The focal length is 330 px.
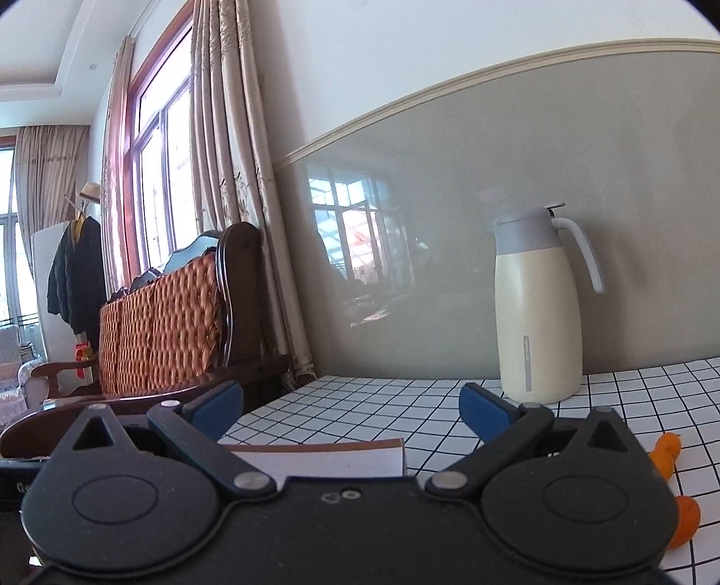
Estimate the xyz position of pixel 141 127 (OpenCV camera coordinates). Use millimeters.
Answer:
(-1430, -1201, 1693)

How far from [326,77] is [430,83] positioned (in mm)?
308

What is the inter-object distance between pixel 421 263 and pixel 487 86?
37.9 cm

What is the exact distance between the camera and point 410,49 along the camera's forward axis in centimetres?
57.8

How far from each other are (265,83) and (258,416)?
94.0cm

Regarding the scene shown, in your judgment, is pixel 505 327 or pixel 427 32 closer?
pixel 505 327

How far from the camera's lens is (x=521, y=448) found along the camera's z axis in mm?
66

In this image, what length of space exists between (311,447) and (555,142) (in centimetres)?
59.8

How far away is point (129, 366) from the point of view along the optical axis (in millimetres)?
1134

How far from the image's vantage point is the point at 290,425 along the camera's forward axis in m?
0.532

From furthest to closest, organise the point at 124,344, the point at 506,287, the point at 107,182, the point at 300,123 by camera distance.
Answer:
the point at 107,182 > the point at 124,344 > the point at 300,123 > the point at 506,287

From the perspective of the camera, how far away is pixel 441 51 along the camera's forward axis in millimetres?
537

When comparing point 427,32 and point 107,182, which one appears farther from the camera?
point 107,182

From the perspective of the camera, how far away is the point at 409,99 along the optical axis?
594 mm

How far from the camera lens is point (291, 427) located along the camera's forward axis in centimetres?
52.0

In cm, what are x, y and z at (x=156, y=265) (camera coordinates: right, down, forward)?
(-116.6, -24.0, 173.3)

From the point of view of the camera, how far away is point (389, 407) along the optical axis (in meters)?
0.538

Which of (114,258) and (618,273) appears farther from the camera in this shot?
(114,258)

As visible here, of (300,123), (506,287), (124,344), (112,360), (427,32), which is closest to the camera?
(506,287)

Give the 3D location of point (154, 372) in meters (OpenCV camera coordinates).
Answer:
(-0.654, 0.219, 0.950)

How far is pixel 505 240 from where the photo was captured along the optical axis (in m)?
0.428

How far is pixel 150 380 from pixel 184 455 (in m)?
1.150

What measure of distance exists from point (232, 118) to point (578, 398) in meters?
1.021
